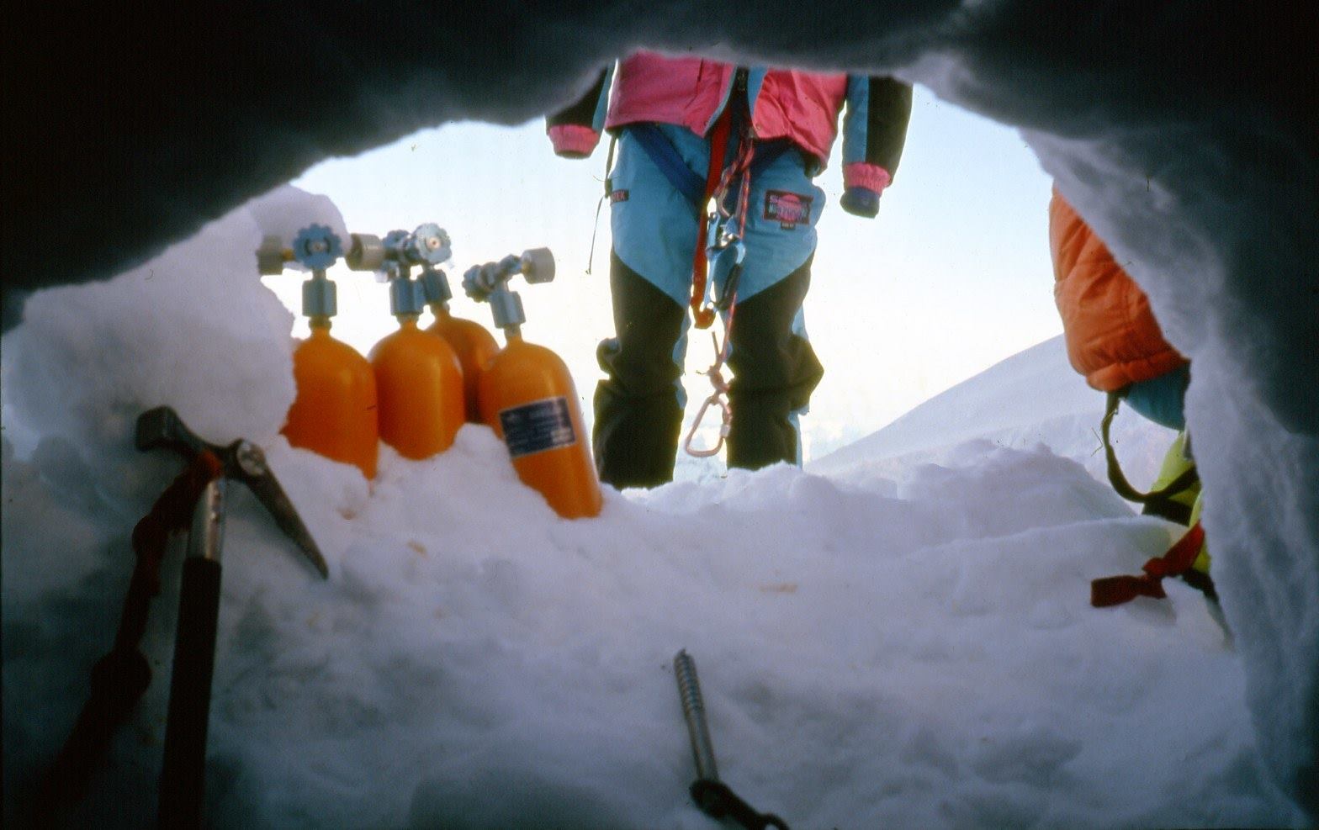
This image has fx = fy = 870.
The depth of the orange down garment @ (1102, 308) is 1.4 m.
